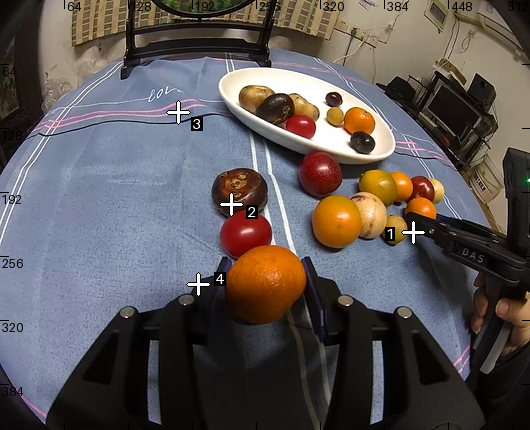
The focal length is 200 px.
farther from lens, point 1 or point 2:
point 1
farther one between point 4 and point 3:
point 3
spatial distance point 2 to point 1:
174 millimetres
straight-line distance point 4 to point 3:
214 millimetres
